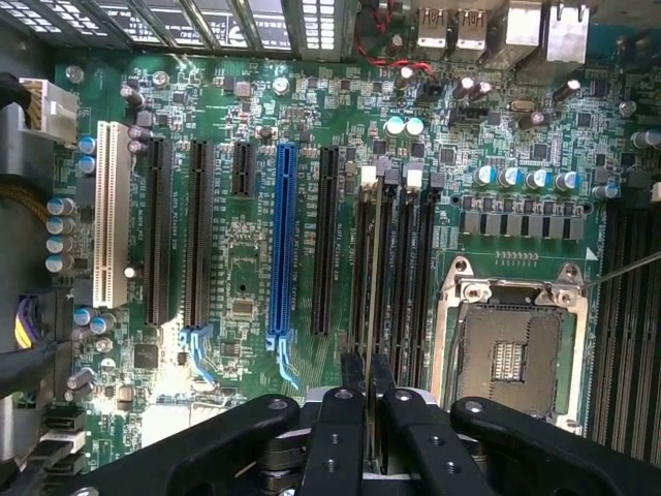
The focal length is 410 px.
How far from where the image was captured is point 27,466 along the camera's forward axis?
18.2 centimetres

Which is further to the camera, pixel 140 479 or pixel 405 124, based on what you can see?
pixel 405 124

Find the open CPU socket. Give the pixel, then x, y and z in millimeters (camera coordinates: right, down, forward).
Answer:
(511, 352), at (91, 50, 203)

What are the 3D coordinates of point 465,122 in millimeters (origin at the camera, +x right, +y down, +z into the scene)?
(65, -62, 193)

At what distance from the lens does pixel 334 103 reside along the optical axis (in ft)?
0.644

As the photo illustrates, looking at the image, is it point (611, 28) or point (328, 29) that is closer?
point (328, 29)

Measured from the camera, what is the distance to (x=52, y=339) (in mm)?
183

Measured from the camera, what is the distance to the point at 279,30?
0.625 feet

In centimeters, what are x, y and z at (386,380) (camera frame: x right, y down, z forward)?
(1.8, 4.1, 13.1)

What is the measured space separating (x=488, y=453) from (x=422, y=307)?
0.103 m

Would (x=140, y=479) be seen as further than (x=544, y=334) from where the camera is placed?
No

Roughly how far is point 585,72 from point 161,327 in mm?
243

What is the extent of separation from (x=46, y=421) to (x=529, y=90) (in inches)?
11.23

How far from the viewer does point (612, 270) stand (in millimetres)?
196

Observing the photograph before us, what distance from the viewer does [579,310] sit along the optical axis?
202 millimetres

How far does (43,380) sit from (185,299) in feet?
0.230

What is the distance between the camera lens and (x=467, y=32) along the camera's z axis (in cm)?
17.9

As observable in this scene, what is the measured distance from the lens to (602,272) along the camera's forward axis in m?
0.202

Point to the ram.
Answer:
(374, 270)
